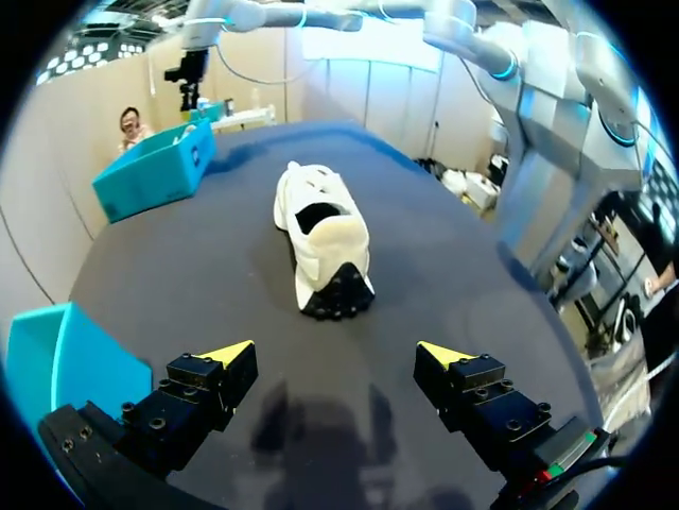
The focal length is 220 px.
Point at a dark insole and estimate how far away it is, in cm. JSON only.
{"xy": [314, 213], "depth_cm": 24.4}
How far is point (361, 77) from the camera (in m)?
1.654
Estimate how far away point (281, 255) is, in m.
0.326
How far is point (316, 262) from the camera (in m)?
0.209
